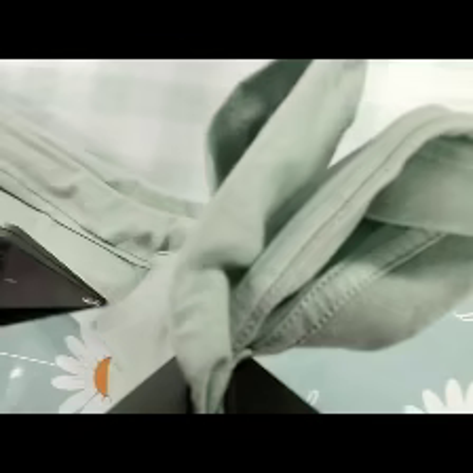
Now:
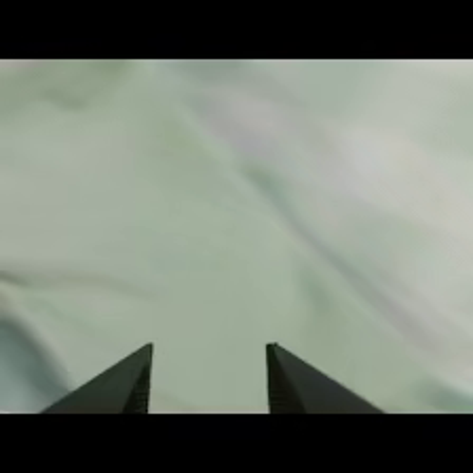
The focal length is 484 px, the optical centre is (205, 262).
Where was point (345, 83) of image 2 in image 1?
[144, 95]
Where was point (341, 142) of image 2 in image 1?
[147, 125]
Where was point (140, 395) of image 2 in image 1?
on the gripper
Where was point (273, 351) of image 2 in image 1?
on the gripper
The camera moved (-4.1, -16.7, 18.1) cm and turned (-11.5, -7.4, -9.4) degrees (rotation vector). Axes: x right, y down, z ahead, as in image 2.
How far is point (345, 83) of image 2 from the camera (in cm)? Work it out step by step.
Same point in image 1: (144, 95)
Lens distortion: small
With the camera's turn undone = (144, 95) rotated by (11.5, 7.4, 9.4) degrees = (243, -26)
Parallax in y = -26 - 83 = -109 px
Pixels from centre = -26 - 262 = -288 px
Depth = (focal length * move down - pixels from centre * move ahead) / parallax = (484 * (-16.7) - (-288) * 18.1) / (-109) = (-8082.8 - (-5212.8)) / (-109) = -2870 / (-109) = 26.3 cm
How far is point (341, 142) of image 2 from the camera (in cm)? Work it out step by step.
Same point in image 1: (147, 125)
Lens distortion: small
With the camera's turn undone = (147, 125) rotated by (11.5, 7.4, 9.4) degrees = (241, 10)
Parallax in y = 10 - 142 = -132 px
Pixels from centre = 10 - 262 = -252 px
Depth = (focal length * move down - pixels from centre * move ahead) / parallax = (484 * (-16.7) - (-252) * 18.1) / (-132) = (-8082.8 - (-4561.2)) / (-132) = -3521.6 / (-132) = 26.7 cm
